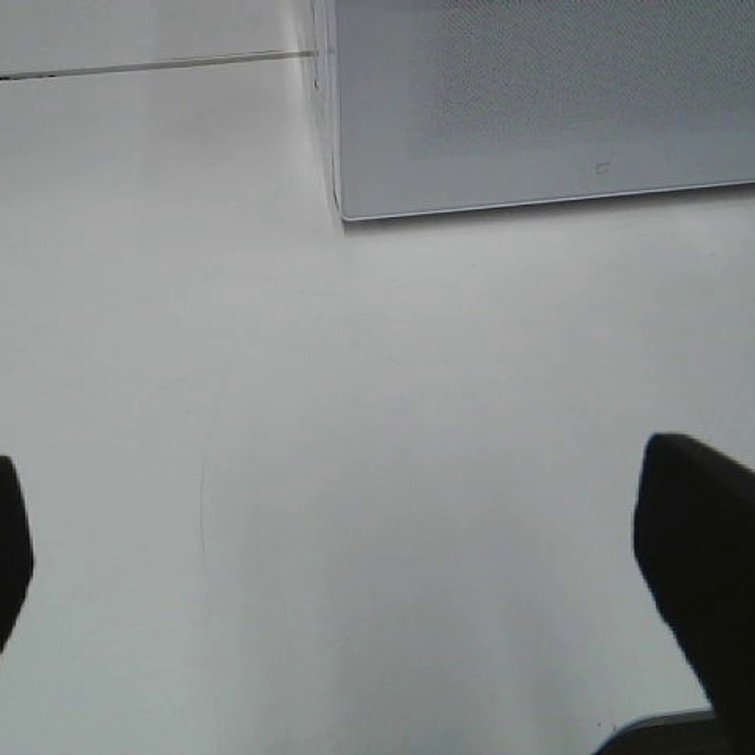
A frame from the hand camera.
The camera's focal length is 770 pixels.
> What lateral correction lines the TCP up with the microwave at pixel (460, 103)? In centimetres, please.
8.1 cm right.
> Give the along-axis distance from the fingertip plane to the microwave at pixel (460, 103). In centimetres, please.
38.5 cm.
